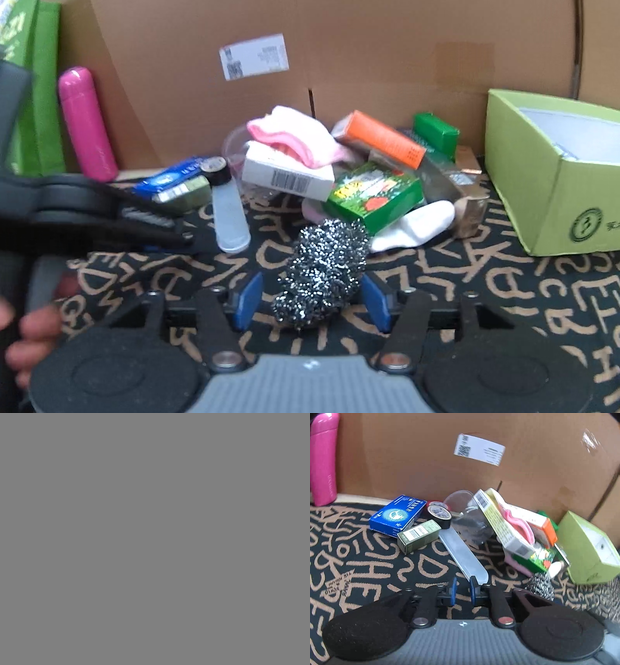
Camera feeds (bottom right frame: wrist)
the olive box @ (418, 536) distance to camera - 6.9 inches
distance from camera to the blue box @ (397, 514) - 7.7 inches
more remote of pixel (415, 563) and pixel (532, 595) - Pixel (415, 563)
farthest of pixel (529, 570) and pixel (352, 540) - Pixel (529, 570)
